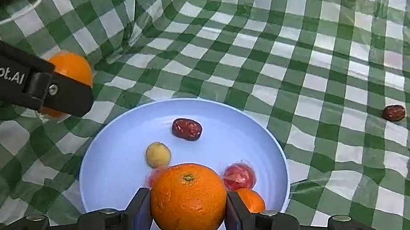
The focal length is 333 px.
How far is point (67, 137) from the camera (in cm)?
36.0
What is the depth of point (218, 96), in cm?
41.0
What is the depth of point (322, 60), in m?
0.467
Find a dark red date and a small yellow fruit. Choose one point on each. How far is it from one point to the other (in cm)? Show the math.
Dark red date: at (187, 128), depth ~ 35.1 cm
Small yellow fruit: at (158, 154), depth ~ 32.3 cm
Difference in the image plane ~ 3.7 cm
Depth difference = 35.1 - 32.3 = 2.8 cm
Distance = sqrt(difference in the image plane**2 + depth difference**2) = sqrt(3.7**2 + 2.8**2) = 4.6 cm
